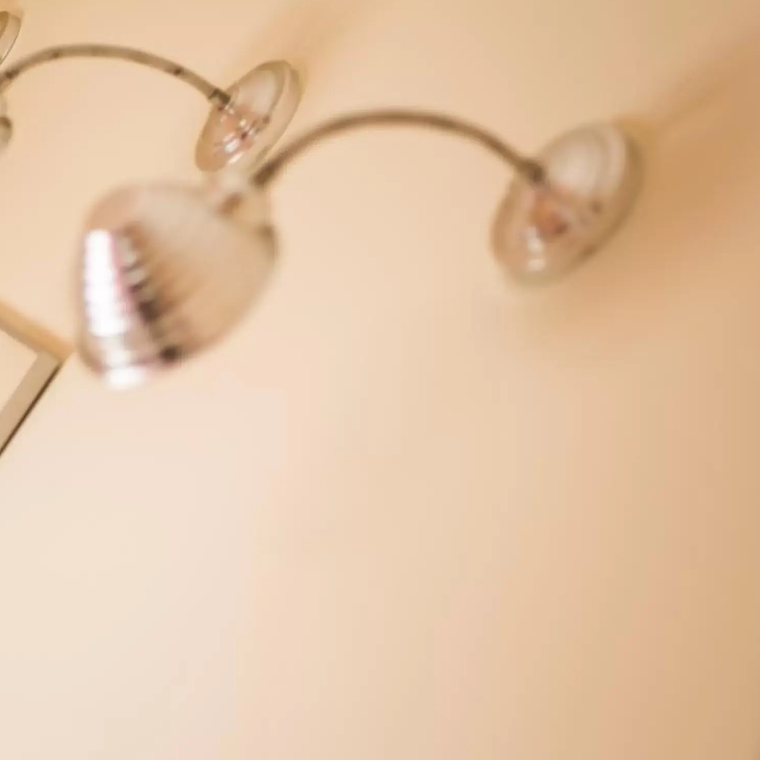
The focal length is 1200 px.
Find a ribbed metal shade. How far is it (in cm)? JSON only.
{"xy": [169, 274], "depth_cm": 54.7}
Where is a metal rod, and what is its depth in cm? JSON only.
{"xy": [398, 118], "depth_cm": 59.8}
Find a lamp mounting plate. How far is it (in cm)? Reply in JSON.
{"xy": [568, 203], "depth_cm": 65.9}
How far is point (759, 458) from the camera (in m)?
0.57
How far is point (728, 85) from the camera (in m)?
0.64
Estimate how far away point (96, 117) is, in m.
1.06
